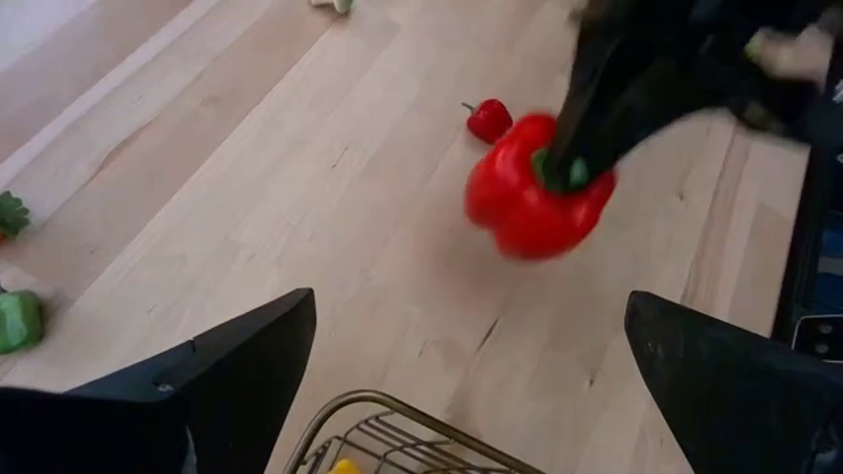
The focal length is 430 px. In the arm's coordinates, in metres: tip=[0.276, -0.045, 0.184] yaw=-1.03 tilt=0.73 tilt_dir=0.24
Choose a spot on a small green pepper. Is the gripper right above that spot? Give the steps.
Small green pepper: pixel (21, 329)
Going straight down, the gripper lands at: (368, 364)
Offset right in the picture ≈ -0.192 m
Offset up in the picture ≈ 0.013 m
Picture right, in the arm's axes = (cos(yaw), sin(yaw)) = (cos(-1.03), sin(-1.03)) = (0.515, -0.857)
Picture up, in the arm's axes = (-sin(yaw), cos(yaw)) = (0.857, 0.515)
Move = offset right * picture right + offset up * picture up = -0.192 * (0.515, -0.857) + 0.013 * (0.857, 0.515) = (-0.088, 0.171) m
New position = tip + move = (0.276, -0.045) + (-0.088, 0.171) = (0.188, 0.126) m
Length of the move = sqrt((-0.088)^2 + 0.171^2) = 0.192 m
Lined up (within 0.02 m)? 0.192 >= 0.02, so no
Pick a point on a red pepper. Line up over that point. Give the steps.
Red pepper: pixel (540, 221)
Going straight down, the gripper lands at: (368, 364)
Offset right in the picture ≈ 0.074 m
Offset up in the picture ≈ 0.067 m
Picture right, in the arm's axes = (cos(yaw), sin(yaw)) = (cos(-1.03), sin(-1.03)) = (0.515, -0.857)
Picture up, in the arm's axes = (-sin(yaw), cos(yaw)) = (0.857, 0.515)
Move = offset right * picture right + offset up * picture up = 0.074 * (0.515, -0.857) + 0.067 * (0.857, 0.515) = (0.096, -0.029) m
New position = tip + move = (0.276, -0.045) + (0.096, -0.029) = (0.372, -0.074) m
Length of the move = sqrt(0.096^2 + (-0.029)^2) = 0.100 m
Lined up to begin with (within 0.02 m)? 0.100 >= 0.02, so no
